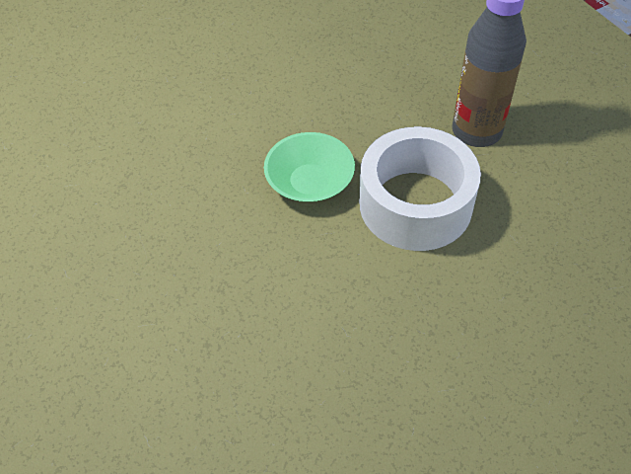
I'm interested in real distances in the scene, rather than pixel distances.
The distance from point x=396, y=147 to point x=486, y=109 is 0.092 metres.
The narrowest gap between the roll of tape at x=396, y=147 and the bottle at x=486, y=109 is 0.040 metres.
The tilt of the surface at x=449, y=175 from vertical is 0 degrees.
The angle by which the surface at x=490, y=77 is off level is 90 degrees.
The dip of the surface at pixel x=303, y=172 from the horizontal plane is 0 degrees.
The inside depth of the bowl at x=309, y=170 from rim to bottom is 0.019 metres.
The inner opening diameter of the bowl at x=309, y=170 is 0.077 metres.
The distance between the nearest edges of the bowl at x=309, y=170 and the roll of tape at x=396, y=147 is 0.008 metres.
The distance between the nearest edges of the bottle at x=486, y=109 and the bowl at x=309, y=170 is 0.111 metres.
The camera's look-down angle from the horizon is 55 degrees.
